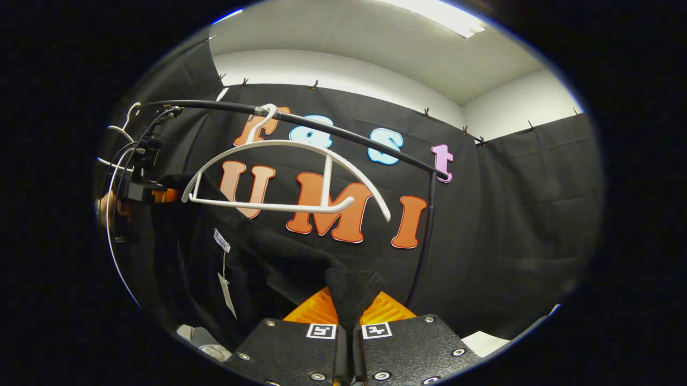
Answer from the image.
Along the viewing direction, how far away is the point at 416,149 (centimeters)?
Answer:
90.1
Give the 3D distance separating the point at 336,127 and the point at 348,229. I need it in centimeters.
Answer:
58.2
Work out how far the point at 336,127 is from the camera's viewpoint. I need it in centimeters.
Answer:
29.2
What's the camera's distance to the point at 308,155 (centimeters)?
Answer:
84.7
